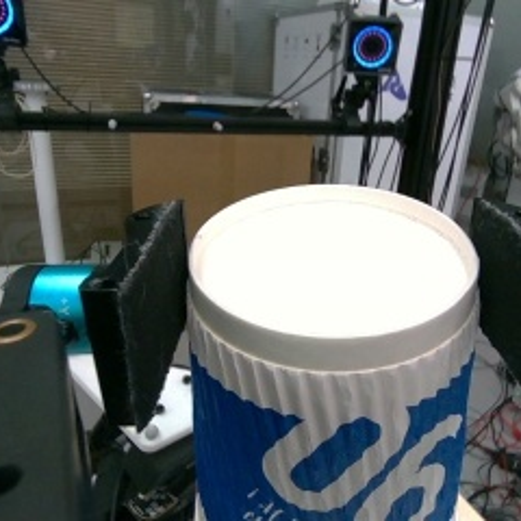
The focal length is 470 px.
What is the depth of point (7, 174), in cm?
212.0
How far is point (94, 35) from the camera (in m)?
1.911
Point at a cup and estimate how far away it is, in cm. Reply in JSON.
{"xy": [331, 433], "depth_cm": 8.0}
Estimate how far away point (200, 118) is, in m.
1.123
